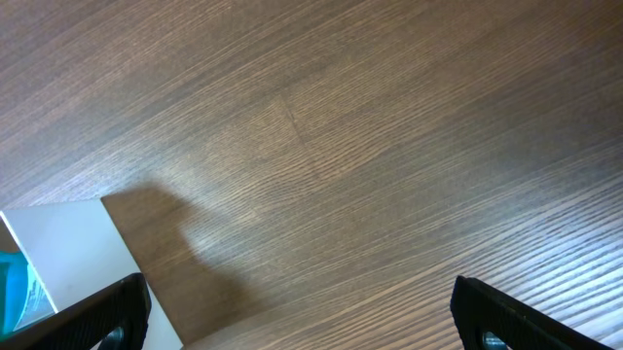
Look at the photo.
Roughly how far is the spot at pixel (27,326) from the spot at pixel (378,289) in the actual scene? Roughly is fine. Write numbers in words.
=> Thirty centimetres.
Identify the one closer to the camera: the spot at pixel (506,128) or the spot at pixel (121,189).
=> The spot at pixel (506,128).
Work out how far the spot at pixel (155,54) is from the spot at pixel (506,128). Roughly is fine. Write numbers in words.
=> Thirty-six centimetres.
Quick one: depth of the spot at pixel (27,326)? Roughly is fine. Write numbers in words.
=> Twenty-six centimetres.
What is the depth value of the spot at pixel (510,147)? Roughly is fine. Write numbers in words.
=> Thirty centimetres.
